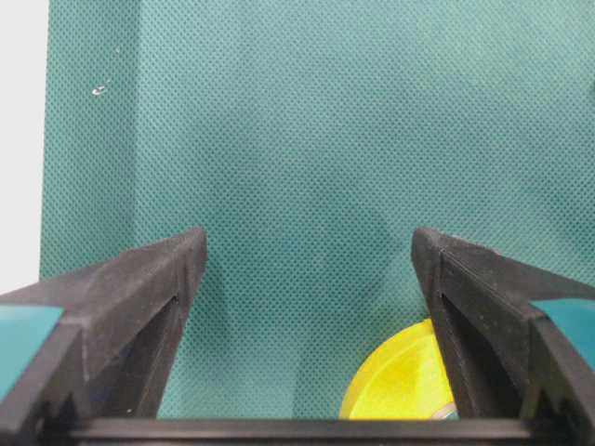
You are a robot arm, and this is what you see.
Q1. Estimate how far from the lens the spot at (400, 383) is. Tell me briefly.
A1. The depth of the spot at (400, 383) is 0.156 m.

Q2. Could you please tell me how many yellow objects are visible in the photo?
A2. Just one

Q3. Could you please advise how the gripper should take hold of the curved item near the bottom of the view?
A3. Centre it between the fingers, then close gently

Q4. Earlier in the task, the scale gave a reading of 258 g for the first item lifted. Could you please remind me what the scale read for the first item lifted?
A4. The scale read 258 g for the first item lifted.

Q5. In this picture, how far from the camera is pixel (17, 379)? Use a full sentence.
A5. As far as I can tell, pixel (17, 379) is 0.068 m from the camera.

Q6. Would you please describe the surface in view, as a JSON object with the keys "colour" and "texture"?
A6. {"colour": "teal green", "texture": "finely dimpled fabric"}

